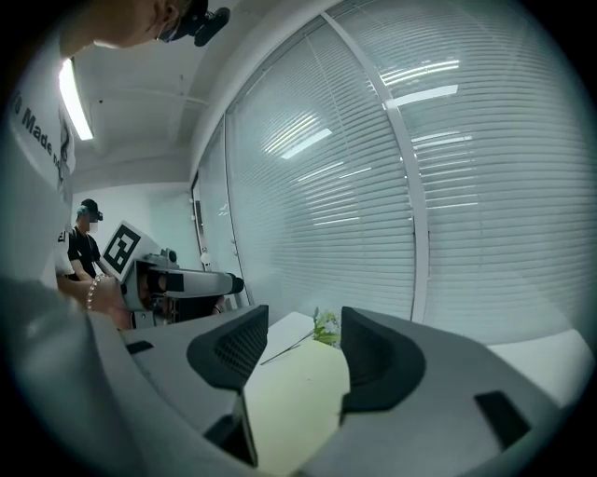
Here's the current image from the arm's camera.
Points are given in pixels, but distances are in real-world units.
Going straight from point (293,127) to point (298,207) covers 15 in.
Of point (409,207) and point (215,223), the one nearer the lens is point (409,207).
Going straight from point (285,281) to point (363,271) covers 16 in.
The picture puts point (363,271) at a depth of 17 in.
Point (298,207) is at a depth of 23 in.
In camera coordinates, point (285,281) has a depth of 28 in.
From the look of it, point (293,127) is 21 in from the camera.
